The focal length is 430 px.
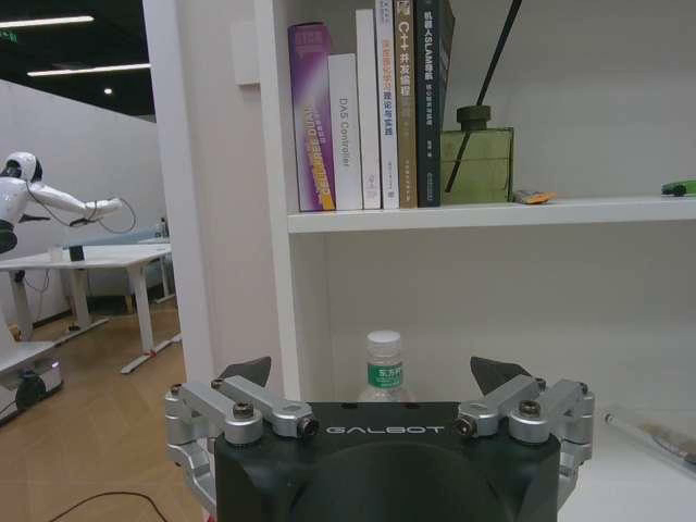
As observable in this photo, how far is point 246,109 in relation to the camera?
66.9cm

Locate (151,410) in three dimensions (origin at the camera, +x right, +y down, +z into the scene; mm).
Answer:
(-1056, 772, 2259)

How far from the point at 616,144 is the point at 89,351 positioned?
3510 millimetres

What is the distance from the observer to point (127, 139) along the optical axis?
4.795 meters

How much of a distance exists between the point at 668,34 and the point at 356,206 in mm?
508

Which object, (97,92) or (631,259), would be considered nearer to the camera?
(631,259)

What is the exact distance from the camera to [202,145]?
0.687 metres

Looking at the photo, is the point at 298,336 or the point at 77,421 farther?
the point at 77,421

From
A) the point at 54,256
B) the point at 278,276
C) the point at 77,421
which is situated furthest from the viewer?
the point at 54,256

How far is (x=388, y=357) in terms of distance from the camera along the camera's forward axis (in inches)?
18.89

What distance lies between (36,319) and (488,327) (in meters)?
4.279

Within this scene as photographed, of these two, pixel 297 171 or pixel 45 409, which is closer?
pixel 297 171

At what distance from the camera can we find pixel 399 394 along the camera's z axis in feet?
1.583

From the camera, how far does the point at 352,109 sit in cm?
47.1

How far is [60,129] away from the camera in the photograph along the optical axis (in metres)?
3.931

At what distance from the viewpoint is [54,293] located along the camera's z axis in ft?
12.895

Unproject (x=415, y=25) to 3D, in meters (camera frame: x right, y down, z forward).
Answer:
(0.069, -0.251, 0.446)

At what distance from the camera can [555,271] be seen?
66.0 cm

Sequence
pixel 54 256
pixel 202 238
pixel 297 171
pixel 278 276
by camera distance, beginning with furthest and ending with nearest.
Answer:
pixel 54 256, pixel 202 238, pixel 297 171, pixel 278 276

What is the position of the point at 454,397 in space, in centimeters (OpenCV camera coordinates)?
(17.0, 21.7, 70.0)

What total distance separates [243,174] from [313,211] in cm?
24.5

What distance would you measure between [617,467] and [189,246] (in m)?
0.701

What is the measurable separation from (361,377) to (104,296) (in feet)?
13.425
